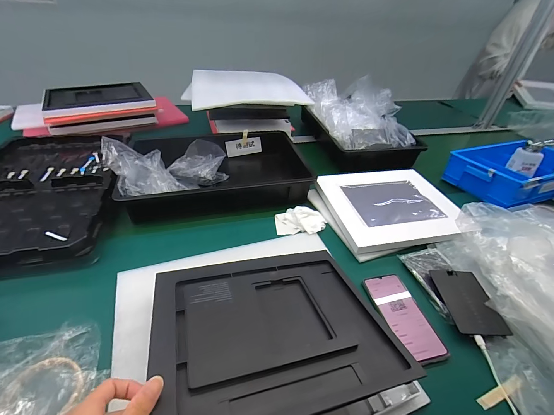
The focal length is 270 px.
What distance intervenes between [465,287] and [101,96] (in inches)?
42.90

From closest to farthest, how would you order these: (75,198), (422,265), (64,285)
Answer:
1. (64,285)
2. (422,265)
3. (75,198)

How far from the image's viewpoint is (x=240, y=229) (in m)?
0.596

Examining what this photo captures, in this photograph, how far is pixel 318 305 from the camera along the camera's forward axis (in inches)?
15.29

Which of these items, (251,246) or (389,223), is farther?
(389,223)

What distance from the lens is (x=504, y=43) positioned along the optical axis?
1.370 meters

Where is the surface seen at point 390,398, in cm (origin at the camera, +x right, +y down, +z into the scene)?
(14.7, 24.8, 35.2)

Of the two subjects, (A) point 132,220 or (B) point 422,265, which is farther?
(A) point 132,220

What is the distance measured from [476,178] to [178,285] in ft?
2.381

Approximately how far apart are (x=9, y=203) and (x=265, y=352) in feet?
2.025

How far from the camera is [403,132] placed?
80.0 centimetres

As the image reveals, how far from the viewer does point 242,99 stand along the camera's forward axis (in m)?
0.691

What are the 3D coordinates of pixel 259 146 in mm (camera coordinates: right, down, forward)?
(-54, -184, 812)

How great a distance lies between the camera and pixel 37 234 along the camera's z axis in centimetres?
48.9

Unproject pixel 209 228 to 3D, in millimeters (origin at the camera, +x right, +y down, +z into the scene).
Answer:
(-149, 46, 602)

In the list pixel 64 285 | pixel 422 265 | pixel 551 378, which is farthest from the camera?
pixel 422 265

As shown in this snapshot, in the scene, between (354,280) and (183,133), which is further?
(183,133)

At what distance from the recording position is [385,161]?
0.800 metres

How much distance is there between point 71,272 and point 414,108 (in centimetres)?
157.3

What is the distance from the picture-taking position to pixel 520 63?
0.917 m

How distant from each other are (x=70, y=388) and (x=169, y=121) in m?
0.811

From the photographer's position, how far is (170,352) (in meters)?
0.301

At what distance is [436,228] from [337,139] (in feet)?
1.226
